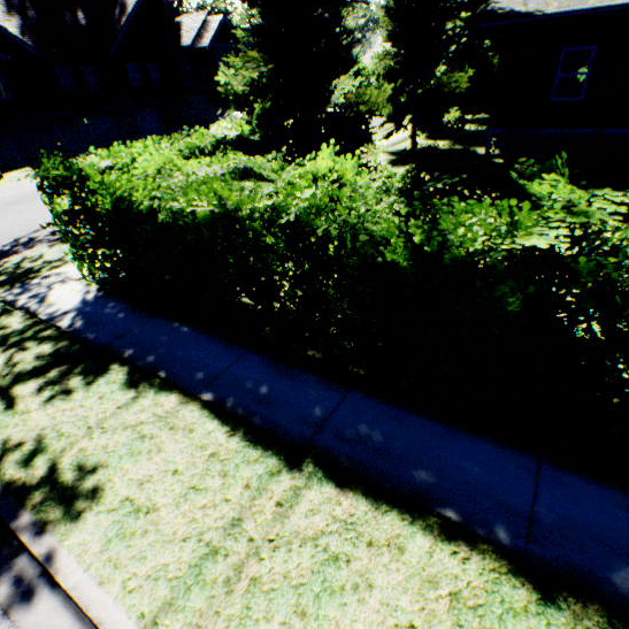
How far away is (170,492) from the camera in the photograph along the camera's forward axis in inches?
148

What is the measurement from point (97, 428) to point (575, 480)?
5.35 meters

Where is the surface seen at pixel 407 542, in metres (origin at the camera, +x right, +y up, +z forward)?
(0.82, -1.98, 3.10)

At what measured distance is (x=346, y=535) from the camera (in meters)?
3.21

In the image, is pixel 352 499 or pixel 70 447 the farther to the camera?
pixel 70 447

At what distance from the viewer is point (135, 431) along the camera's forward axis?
4.51 m

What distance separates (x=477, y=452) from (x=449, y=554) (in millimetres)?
1137

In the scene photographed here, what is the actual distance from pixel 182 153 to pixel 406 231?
6.57 metres

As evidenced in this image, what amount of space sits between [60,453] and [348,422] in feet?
11.1

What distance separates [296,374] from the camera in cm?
509

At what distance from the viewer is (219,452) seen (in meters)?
4.12

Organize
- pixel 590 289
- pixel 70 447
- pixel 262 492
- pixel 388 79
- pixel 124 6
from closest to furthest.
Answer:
pixel 590 289
pixel 262 492
pixel 70 447
pixel 388 79
pixel 124 6

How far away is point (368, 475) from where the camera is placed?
368 centimetres

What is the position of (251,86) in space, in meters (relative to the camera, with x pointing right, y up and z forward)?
(-1.78, 6.50, 10.88)

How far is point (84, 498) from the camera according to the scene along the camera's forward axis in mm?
3817

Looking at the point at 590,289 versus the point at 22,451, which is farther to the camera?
the point at 22,451

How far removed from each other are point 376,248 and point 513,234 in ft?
3.91

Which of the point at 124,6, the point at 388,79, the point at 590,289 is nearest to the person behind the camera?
the point at 590,289

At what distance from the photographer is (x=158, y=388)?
16.9 ft

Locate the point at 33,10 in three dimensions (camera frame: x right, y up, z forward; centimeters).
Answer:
(-2081, 2257, 2925)

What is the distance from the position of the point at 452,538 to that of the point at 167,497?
276 centimetres

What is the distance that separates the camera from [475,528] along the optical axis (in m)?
3.14

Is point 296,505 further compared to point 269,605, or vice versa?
point 296,505
